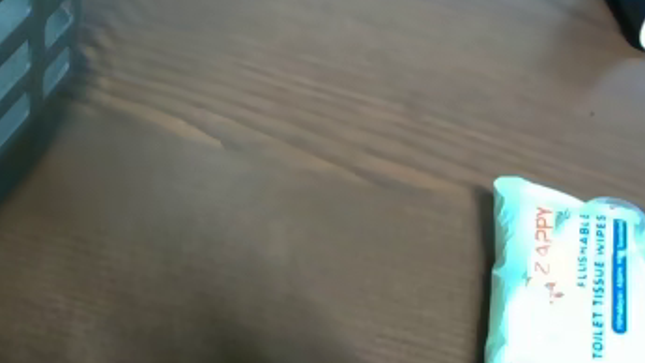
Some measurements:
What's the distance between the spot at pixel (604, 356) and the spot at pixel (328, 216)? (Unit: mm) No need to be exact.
~122 mm
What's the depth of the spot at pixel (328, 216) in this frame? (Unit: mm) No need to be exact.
~284 mm
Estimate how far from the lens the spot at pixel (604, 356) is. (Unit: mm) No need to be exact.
~233 mm
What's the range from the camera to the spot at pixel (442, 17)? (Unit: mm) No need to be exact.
~431 mm
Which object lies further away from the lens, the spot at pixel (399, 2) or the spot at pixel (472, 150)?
the spot at pixel (399, 2)
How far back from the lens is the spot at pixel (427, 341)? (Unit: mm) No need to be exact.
~252 mm
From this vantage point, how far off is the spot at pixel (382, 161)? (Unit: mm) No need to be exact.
~318 mm
